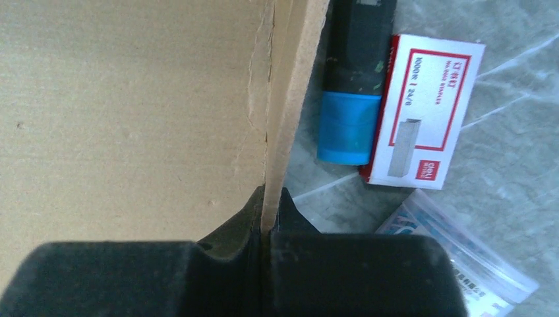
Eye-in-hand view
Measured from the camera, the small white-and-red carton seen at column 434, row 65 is 12.2 cm away.
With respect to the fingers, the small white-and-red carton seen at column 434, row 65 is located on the right.
